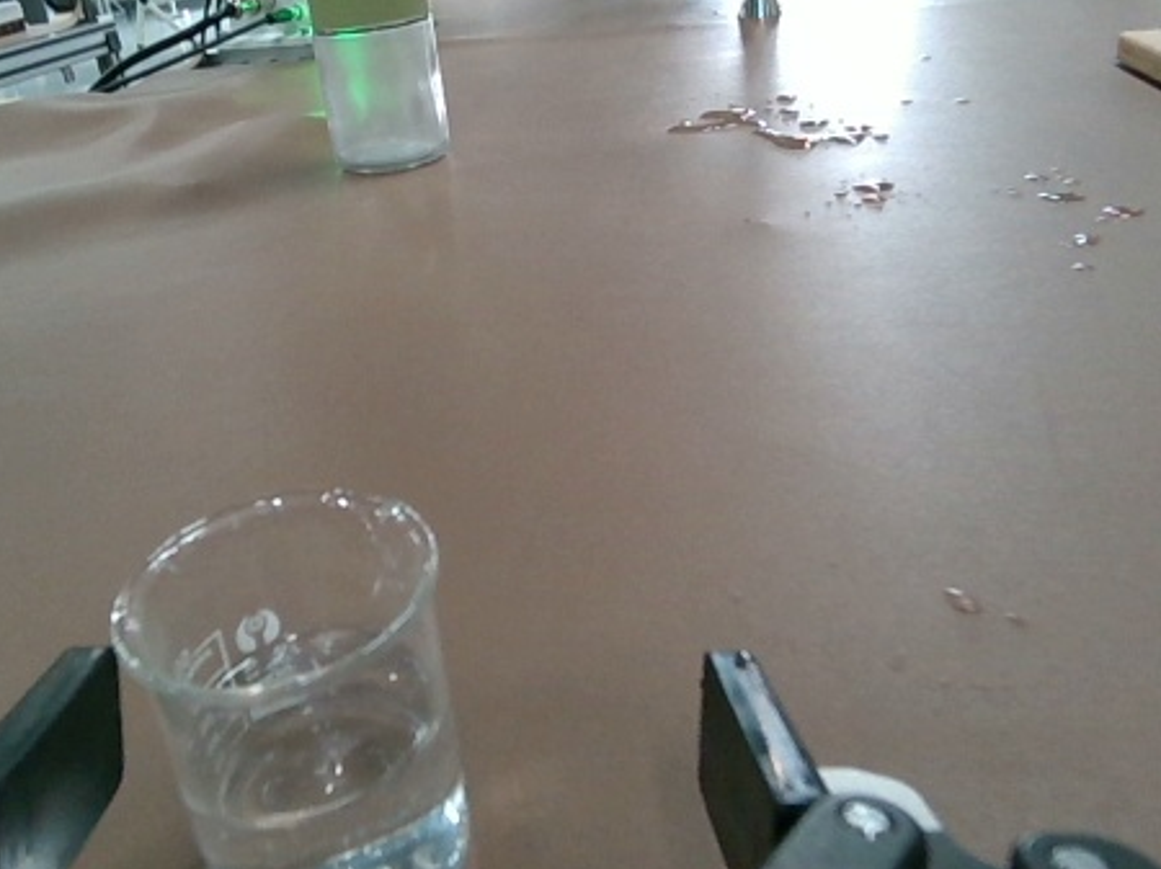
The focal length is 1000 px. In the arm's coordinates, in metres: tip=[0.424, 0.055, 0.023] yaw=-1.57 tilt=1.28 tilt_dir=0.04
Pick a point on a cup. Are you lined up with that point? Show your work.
Cup: pixel (277, 630)
Going straight down, the gripper lands at: (420, 674)
Offset right in the image ≈ -0.025 m
Offset up in the image ≈ 0.010 m
Image right, in the arm's axes = (cos(yaw), sin(yaw)) = (cos(-1.57), sin(-1.57)) = (0.001, -1.000)
Image up, in the arm's axes = (-sin(yaw), cos(yaw)) = (1.000, 0.001)
Move = offset right × image right + offset up × image up = -0.025 × (0.001, -1.000) + 0.010 × (1.000, 0.001) = (0.010, 0.025) m
Target = tip + move = (0.424, 0.055) + (0.010, 0.025) = (0.434, 0.080) m
Length of the move = √(0.010² + 0.025²) = 0.027 m
Lined up (within 0.02 m)? 0.027 ≥ 0.02, so no
